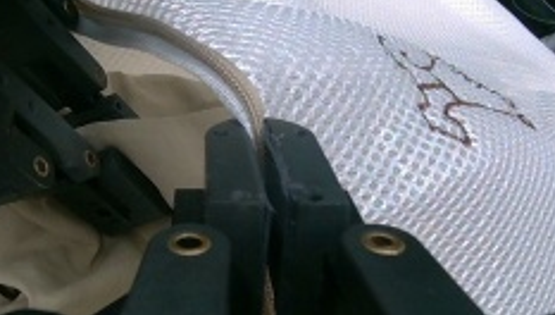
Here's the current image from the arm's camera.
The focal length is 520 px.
The beige cloth at column 51, row 237 sits 161 mm from the camera.
The depth of the spot at column 346, row 151 minus the depth of the spot at column 8, row 282 comes out to 43 mm.
Straight-line distance, the beige cloth at column 51, row 237 to the spot at column 422, row 208: 138 mm.
The spot at column 184, row 58 is at a depth of 152 mm.
